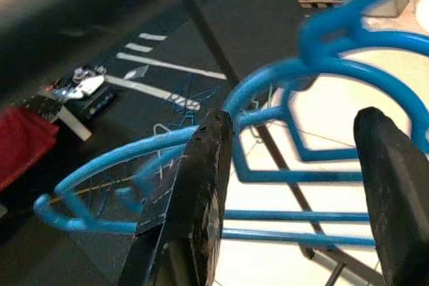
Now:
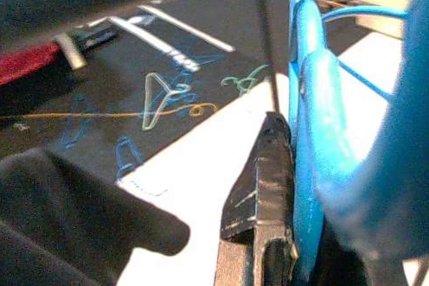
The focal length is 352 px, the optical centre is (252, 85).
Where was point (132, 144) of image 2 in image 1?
hidden
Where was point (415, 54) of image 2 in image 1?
moved
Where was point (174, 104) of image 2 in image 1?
hidden
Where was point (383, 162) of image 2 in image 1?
moved
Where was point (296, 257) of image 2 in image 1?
moved
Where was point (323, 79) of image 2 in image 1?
moved
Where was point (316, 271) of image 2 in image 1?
moved
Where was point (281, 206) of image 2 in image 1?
moved
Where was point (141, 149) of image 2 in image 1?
hidden
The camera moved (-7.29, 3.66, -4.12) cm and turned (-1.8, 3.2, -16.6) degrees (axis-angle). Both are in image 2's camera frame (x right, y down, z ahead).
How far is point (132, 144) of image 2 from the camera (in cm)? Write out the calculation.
Same point in image 1: hidden, so can't triangulate
Depth by eye ≈ 112.9 cm
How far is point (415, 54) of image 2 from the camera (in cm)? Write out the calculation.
Same point in image 1: it moved, so can't triangulate
Depth by eye ≈ 6.0 cm
